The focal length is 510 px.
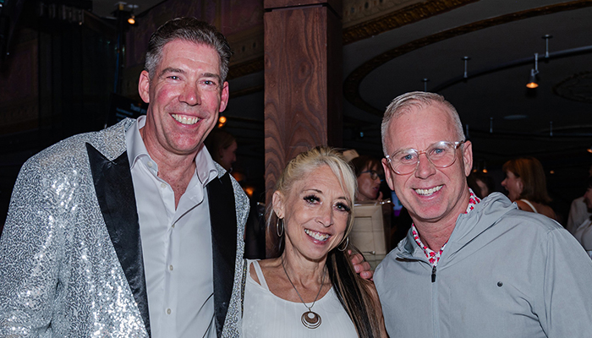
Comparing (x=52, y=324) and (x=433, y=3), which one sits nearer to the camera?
(x=52, y=324)

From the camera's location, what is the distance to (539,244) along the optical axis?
56.9 inches

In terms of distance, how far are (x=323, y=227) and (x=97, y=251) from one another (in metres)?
0.91

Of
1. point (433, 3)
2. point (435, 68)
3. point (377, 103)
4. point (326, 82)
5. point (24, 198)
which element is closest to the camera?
point (24, 198)

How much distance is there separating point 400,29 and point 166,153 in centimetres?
491

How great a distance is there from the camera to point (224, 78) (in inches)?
69.5

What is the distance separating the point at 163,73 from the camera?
166 centimetres

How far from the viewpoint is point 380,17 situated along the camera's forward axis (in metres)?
5.68

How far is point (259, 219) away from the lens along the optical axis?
3057mm

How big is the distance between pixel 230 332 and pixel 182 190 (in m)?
0.51

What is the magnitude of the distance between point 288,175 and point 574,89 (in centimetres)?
829

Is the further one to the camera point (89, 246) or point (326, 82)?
point (326, 82)

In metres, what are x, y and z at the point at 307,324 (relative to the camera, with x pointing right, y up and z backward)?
(0.04, -0.60, -1.95)

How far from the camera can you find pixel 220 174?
1.92 meters

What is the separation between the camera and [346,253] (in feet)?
7.33

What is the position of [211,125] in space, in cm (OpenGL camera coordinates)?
(-28, 14, -169)

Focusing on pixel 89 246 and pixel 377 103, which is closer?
pixel 89 246

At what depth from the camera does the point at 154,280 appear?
1541 mm

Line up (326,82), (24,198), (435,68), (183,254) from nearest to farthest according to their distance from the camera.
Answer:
1. (24,198)
2. (183,254)
3. (326,82)
4. (435,68)

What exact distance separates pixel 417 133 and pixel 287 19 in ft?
3.42

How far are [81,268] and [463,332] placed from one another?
3.67ft

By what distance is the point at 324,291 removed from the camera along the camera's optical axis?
6.95 feet

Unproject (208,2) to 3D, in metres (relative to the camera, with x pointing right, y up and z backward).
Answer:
(-1.09, 2.07, -6.30)
